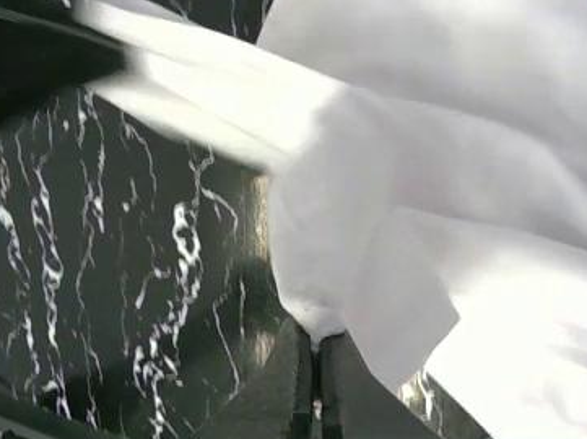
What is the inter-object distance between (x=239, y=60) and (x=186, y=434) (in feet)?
1.078

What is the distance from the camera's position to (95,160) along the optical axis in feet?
1.682

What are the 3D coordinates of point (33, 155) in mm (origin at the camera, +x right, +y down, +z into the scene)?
(-221, -54, 554)

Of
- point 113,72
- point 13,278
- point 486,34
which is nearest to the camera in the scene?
point 113,72

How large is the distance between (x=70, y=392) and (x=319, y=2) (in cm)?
40.6

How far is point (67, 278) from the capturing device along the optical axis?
546 millimetres

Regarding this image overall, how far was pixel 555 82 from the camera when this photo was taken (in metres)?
0.307

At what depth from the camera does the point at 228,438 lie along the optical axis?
80mm

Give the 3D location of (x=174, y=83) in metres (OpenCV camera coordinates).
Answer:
(-0.050, -0.057, 0.273)

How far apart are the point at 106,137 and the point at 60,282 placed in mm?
138

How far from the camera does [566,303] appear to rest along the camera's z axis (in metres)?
0.263

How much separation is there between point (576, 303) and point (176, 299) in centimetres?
30.2

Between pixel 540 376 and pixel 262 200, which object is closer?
pixel 540 376

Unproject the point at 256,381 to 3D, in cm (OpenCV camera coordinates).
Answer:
(-0.6, 2.7, 10.4)

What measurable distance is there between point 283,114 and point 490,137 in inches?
3.86

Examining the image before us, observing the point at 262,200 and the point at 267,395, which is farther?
the point at 262,200

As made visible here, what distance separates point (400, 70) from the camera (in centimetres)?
33.3

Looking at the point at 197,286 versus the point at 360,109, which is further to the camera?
the point at 197,286

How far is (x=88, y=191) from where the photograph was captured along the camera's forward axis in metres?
0.520

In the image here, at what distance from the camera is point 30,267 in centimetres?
57.3

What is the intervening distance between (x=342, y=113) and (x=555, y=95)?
0.119m

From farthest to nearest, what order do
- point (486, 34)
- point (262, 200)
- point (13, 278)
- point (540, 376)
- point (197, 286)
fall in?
point (13, 278) → point (197, 286) → point (262, 200) → point (486, 34) → point (540, 376)

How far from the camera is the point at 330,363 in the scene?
112 mm
